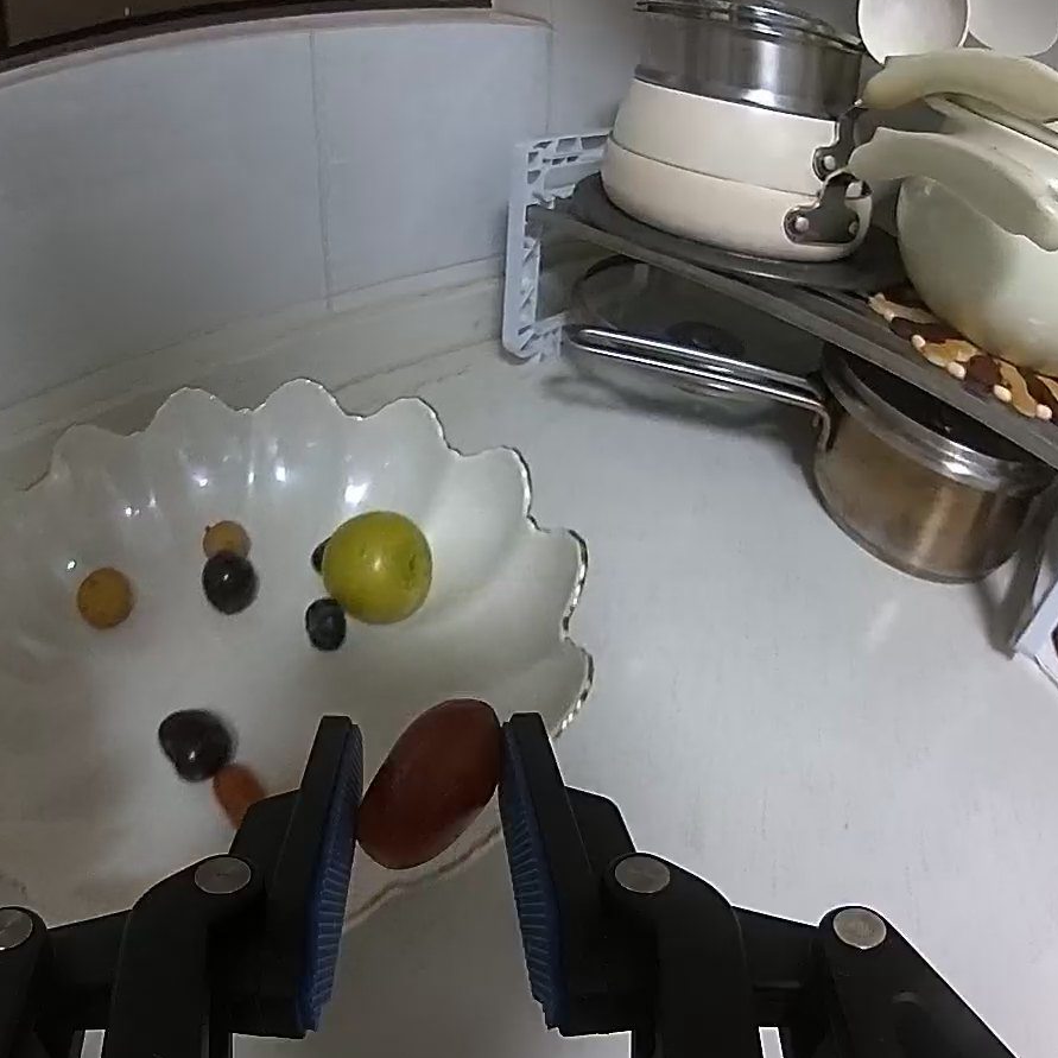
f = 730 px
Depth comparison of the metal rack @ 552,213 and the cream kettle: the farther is the metal rack.
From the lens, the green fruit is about 0.305 meters away.
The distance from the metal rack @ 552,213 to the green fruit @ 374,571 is 0.265 meters.
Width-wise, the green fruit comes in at 0.048 meters.
